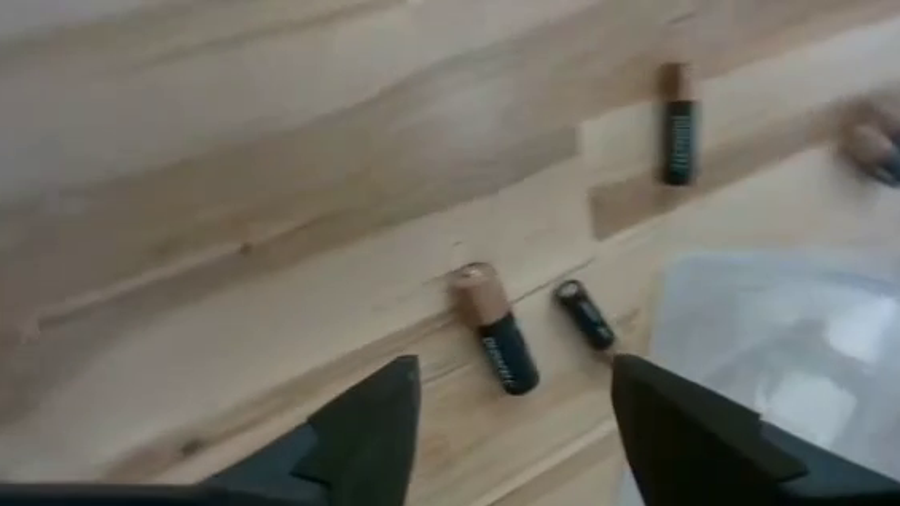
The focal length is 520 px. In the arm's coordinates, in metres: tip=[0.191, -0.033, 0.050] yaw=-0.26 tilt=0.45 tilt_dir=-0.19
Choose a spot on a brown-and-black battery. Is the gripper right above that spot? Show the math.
Brown-and-black battery: pixel (497, 336)
Spot straight below the gripper: (413, 287)
Gap right in the picture ≈ 0.027 m
Gap up in the picture ≈ -0.020 m
Picture right, in the arm's axes = (cos(yaw), sin(yaw)) = (cos(-0.26), sin(-0.26)) = (0.966, -0.257)
Picture up, in the arm's axes = (-sin(yaw), cos(yaw)) = (0.257, 0.966)
Move = gap right × picture right + gap up × picture up = 0.027 × (0.966, -0.257) + (-0.020) × (0.257, 0.966) = (0.021, -0.026) m
New position = tip + move = (0.191, -0.033) + (0.021, -0.026) = (0.212, -0.059) m
Length of the move = √(0.021² + (-0.026)²) = 0.033 m
Lined up (within 0.02 m)? 0.033 ≥ 0.02, so no
